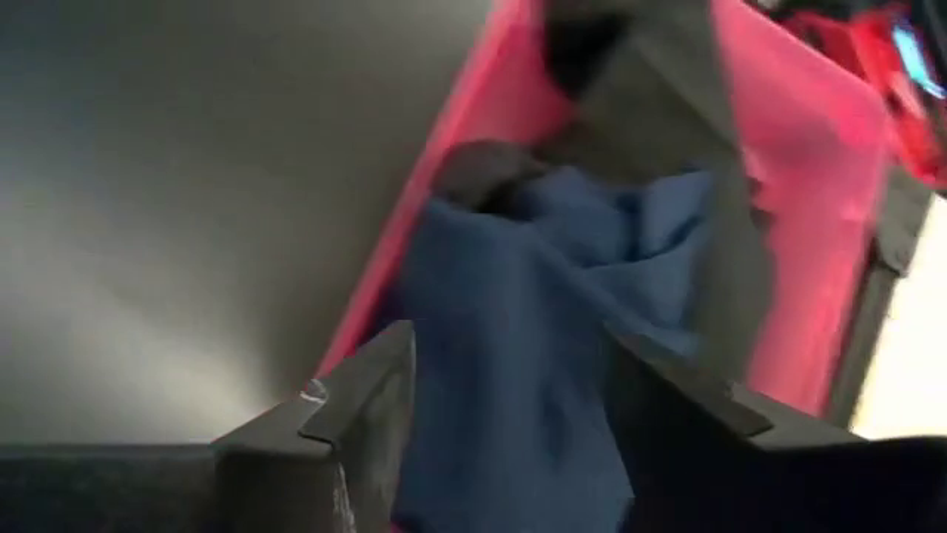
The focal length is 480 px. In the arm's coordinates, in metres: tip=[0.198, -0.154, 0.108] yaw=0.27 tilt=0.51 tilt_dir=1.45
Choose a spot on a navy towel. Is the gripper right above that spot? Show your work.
Navy towel: at (518, 296)
Going straight down, the gripper lands at: (488, 338)
Gap right in the picture: about 0.008 m
Gap up in the picture: about 0.011 m
Picture right, in the arm's axes = (cos(yaw), sin(yaw)) = (cos(0.27), sin(0.27)) = (0.964, 0.267)
Picture up, in the arm's axes = (-sin(yaw), cos(yaw)) = (-0.267, 0.964)
Move = gap right * picture right + gap up * picture up = 0.008 * (0.964, 0.267) + 0.011 * (-0.267, 0.964) = (0.005, 0.013) m
New position = tip + move = (0.198, -0.154) + (0.005, 0.013) = (0.203, -0.141) m
Distance to move = sqrt(0.005^2 + 0.013^2) = 0.014 m
Lined up (within 0.02 m)? 0.014 < 0.02, so yes
